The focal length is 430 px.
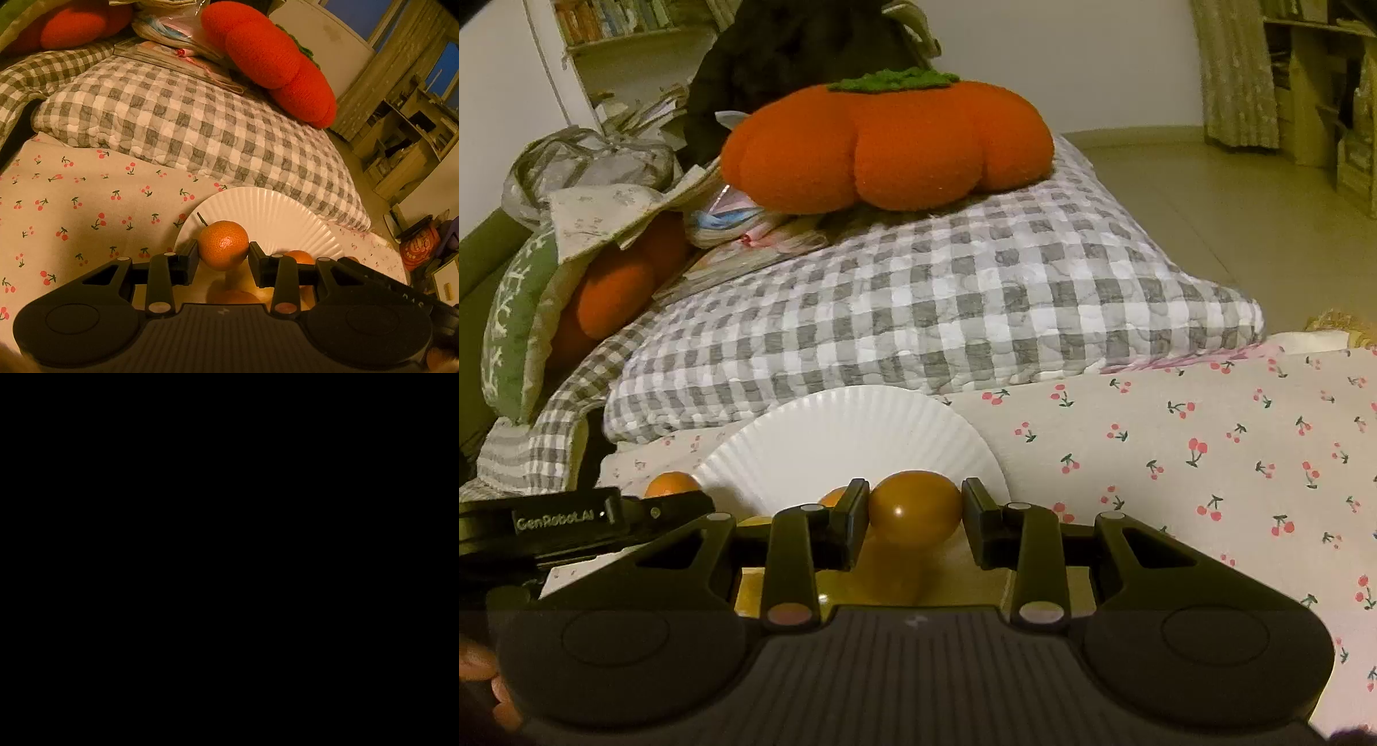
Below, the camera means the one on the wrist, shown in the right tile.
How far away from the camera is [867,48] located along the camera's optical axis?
26.66 inches

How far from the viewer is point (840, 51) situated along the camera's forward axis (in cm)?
69.3

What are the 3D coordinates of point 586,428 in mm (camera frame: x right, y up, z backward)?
(-360, -42, -366)

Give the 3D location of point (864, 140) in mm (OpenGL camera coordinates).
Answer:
(-42, 205, -307)

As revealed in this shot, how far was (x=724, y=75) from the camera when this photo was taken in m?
0.782

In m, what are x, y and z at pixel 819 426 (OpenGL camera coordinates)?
(-0.057, -0.021, -0.250)

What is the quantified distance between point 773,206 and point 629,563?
366 millimetres

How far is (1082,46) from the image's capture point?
133.0cm

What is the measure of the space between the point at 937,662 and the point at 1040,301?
0.238 metres

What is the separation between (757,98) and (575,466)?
91.2 centimetres

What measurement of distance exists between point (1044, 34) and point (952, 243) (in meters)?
1.873

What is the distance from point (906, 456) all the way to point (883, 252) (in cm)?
17.7

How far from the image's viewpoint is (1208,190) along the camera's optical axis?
3.778 feet

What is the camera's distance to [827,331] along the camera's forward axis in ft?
0.977

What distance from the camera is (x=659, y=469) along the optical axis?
1.066ft

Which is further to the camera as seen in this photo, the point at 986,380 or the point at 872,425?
the point at 986,380

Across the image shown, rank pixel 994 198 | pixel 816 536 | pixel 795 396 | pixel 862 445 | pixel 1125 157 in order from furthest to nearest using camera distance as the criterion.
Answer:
pixel 1125 157, pixel 994 198, pixel 795 396, pixel 862 445, pixel 816 536

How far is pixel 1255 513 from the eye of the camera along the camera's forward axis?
6.11 inches

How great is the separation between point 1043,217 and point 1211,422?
188 mm

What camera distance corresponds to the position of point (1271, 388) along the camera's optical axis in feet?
0.634

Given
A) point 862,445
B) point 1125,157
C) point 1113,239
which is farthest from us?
point 1125,157

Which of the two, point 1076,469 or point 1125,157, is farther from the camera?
point 1125,157

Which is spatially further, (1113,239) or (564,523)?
(1113,239)
